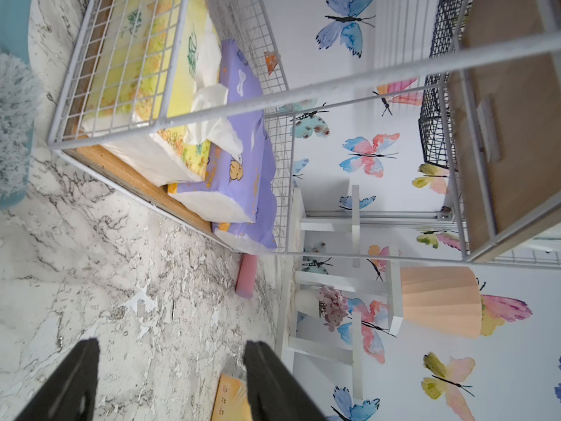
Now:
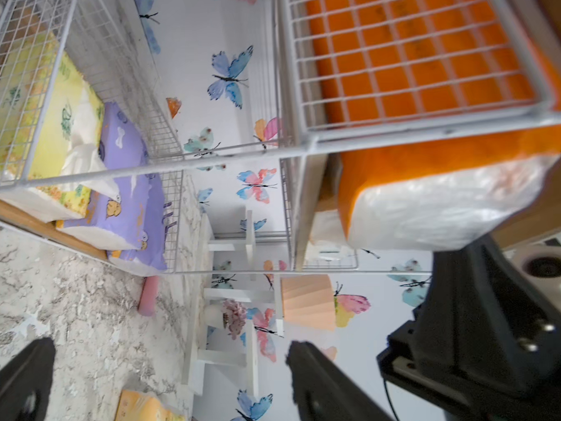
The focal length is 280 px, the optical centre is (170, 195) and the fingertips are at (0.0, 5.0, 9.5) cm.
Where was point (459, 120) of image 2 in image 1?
out of view
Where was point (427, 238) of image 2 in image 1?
out of view
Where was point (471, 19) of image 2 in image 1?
out of view
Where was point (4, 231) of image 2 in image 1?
[115, 194]
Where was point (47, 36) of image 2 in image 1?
out of view
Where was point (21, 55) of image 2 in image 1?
out of view
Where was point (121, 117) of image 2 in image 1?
[241, 57]
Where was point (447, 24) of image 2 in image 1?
out of view
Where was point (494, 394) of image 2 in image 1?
out of view
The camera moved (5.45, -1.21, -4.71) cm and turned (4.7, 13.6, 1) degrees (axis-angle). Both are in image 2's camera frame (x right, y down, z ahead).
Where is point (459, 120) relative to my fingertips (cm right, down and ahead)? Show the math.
Match in image 1: out of view, so can't triangulate
Depth by eye ≈ 10.1 cm
Right of the camera = (x - centre x) · depth / focal length = (459 - 170) · 10.1 / 280 = 10.4 cm
Down from the camera = (y - centre y) · depth / focal length = (120 - 195) · 10.1 / 280 = -2.7 cm
From the fingertips = (right, down, depth) - fingertips = (10.4, -2.7, 10.1) - (0.0, 5.0, 9.5) = (10.4, -7.7, 0.6) cm
Between the fingers? no
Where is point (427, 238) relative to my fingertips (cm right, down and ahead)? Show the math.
Match in image 1: out of view, so can't triangulate
Depth by eye ≈ 14.3 cm
Right of the camera = (x - centre x) · depth / focal length = (427 - 170) · 14.3 / 280 = 13.1 cm
Down from the camera = (y - centre y) · depth / focal length = (238 - 195) · 14.3 / 280 = 2.2 cm
From the fingertips = (right, down, depth) - fingertips = (13.1, 2.2, 14.3) - (0.0, 5.0, 9.5) = (13.1, -2.8, 4.8) cm
Between the fingers? no
